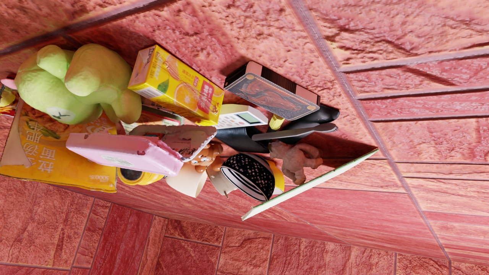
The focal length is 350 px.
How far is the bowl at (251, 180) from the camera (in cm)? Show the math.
Edges: (227, 158), (273, 193)
Real size ≈ 11.9 cm
Apparent size = √((273 − 227)² + (193 − 158)²) = 58 px
Distance = focal length × real size / apparent size = 350 × 11.9 / 58 = 71.8 cm
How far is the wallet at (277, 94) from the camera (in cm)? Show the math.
Edges: (232, 72), (313, 112)
Real size ≈ 12.6 cm
Apparent size = √((313 − 232)² + (112 − 72)²) = 90 px
Distance = focal length × real size / apparent size = 350 × 12.6 / 90 = 49.0 cm
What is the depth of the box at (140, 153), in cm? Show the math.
Edges: (65, 143), (208, 143)
Real size ≈ 20.7 cm
Apparent size = 208 − 65 = 143 px
Distance = focal length × real size / apparent size = 350 × 20.7 / 143 = 50.7 cm
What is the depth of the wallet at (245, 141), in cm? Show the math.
Edges: (215, 137), (269, 141)
Real size ≈ 10.5 cm
Apparent size = √((269 − 215)² + (141 − 137)²) = 54 px
Distance = focal length × real size / apparent size = 350 × 10.5 / 54 = 68.1 cm
